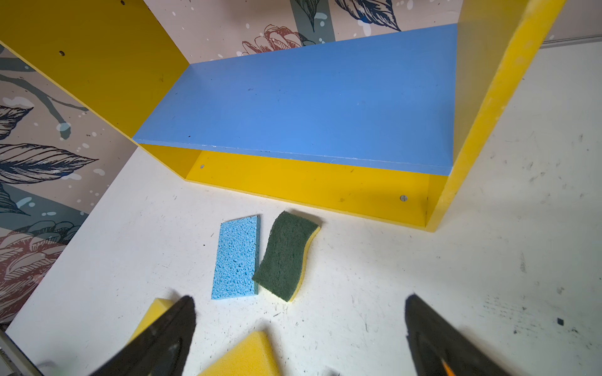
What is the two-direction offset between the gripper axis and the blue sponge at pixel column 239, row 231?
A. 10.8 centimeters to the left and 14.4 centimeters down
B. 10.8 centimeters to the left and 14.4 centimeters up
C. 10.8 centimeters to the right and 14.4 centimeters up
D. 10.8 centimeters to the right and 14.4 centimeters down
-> A
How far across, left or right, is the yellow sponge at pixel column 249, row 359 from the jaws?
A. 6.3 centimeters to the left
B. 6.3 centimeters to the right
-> A
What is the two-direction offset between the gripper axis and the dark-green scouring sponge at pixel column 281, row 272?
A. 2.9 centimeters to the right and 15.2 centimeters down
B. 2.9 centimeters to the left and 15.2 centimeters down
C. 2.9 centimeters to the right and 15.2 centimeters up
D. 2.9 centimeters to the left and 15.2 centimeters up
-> B
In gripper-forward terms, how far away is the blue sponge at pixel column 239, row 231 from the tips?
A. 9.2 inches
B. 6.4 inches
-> A
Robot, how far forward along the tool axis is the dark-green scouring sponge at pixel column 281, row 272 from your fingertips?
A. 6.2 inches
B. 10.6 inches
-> A
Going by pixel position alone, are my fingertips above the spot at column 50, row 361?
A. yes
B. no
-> A
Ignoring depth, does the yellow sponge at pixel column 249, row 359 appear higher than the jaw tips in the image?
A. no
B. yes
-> A
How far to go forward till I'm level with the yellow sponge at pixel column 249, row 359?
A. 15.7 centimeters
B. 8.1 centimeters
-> B
